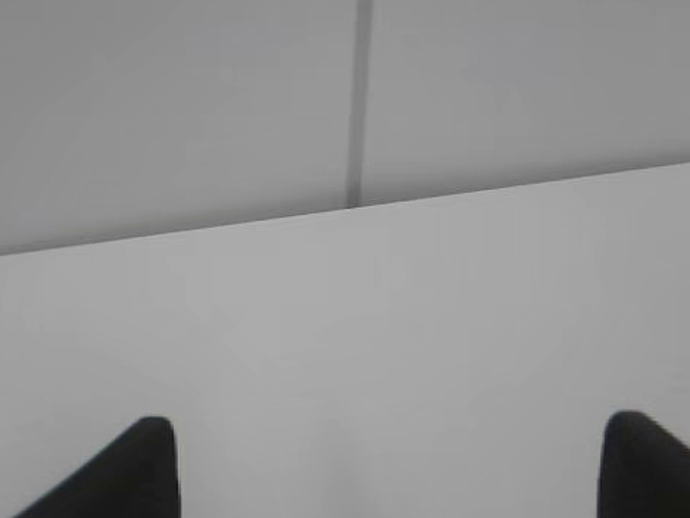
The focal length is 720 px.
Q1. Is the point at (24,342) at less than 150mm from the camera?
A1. Nope

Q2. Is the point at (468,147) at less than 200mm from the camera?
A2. Nope

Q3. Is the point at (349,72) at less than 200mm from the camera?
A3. Nope

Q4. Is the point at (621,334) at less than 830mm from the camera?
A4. Yep

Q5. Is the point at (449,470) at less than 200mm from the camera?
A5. Nope

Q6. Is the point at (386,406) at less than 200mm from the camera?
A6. Nope

